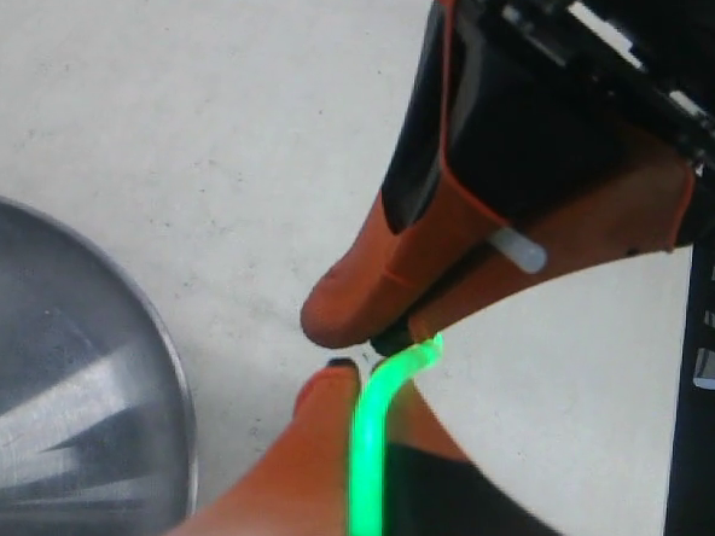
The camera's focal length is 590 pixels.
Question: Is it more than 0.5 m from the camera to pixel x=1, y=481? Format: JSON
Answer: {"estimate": false}

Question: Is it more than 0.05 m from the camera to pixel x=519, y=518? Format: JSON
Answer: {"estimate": true}

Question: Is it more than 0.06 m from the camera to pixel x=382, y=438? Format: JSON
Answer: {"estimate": true}

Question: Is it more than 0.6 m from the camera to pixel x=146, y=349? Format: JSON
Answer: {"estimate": false}

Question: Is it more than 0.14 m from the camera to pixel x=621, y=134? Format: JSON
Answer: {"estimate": false}

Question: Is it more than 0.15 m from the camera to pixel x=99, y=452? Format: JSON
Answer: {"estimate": true}

